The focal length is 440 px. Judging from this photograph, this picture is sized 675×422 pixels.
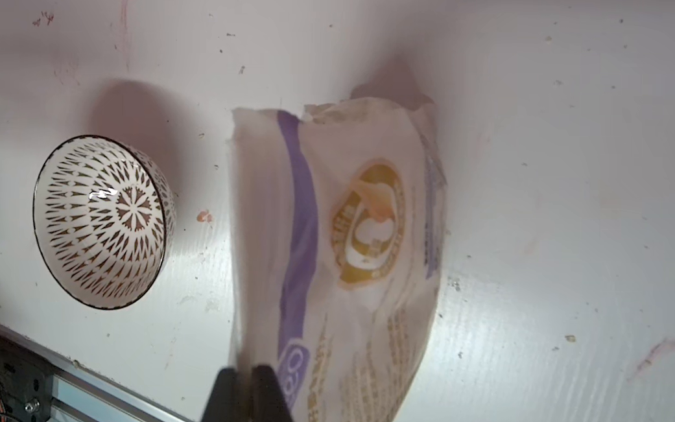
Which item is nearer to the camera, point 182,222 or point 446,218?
point 446,218

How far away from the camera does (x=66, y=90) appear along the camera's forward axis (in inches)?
12.68

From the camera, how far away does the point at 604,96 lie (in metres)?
0.263

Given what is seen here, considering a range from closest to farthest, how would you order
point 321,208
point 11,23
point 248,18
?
1. point 321,208
2. point 248,18
3. point 11,23

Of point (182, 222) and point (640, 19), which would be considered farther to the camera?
point (182, 222)

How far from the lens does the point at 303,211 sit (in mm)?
116

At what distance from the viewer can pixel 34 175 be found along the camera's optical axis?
1.132 feet

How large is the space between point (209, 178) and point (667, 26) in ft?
0.897

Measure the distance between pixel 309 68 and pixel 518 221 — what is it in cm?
15.0

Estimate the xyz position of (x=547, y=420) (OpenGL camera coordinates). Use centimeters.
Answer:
(11.6, -11.0, -30.6)

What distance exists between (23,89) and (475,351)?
0.398 m

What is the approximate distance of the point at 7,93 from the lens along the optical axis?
33.5 centimetres

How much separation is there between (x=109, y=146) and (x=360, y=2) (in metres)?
0.197

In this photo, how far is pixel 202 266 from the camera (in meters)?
0.330

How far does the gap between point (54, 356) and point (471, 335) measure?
35.1 cm

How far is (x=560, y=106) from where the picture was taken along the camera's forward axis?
267 mm

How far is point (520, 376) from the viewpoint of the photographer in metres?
0.303

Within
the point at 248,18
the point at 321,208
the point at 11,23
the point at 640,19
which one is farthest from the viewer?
the point at 11,23

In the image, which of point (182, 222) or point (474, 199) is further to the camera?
point (182, 222)

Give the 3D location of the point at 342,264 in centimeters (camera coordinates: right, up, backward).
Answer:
(0.0, -1.4, -13.8)

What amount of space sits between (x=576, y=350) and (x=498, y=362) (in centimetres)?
4.0

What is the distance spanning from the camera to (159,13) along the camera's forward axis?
29.4 centimetres

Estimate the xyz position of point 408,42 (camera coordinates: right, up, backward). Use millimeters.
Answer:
(42, 97, -272)
